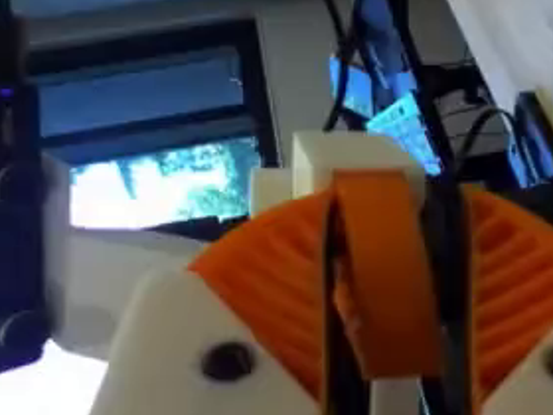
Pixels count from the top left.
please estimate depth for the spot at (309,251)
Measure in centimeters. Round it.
It's about 14 cm away.
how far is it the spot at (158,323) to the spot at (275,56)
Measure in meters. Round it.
About 2.54 m, straight-line.
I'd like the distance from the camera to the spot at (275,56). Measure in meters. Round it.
It's roughly 2.60 m from the lens.
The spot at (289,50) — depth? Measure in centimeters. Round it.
Its depth is about 260 cm.
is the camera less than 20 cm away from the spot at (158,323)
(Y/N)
Y.
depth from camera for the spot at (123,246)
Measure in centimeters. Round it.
34 cm from the camera.
